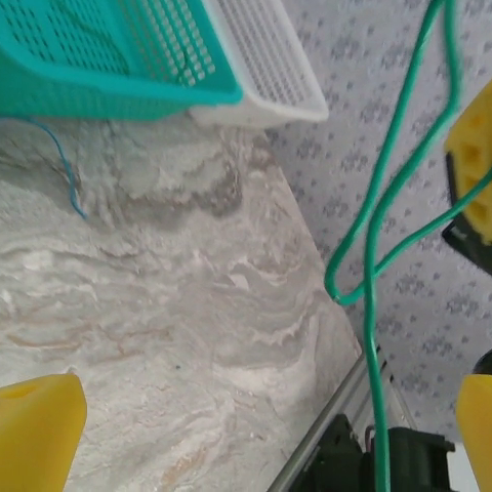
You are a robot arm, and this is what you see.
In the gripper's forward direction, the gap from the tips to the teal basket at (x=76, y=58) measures 37 cm.
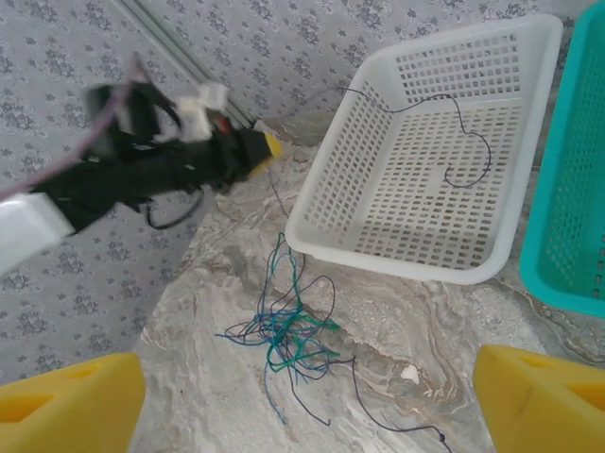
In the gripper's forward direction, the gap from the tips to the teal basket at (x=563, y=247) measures 23 cm.
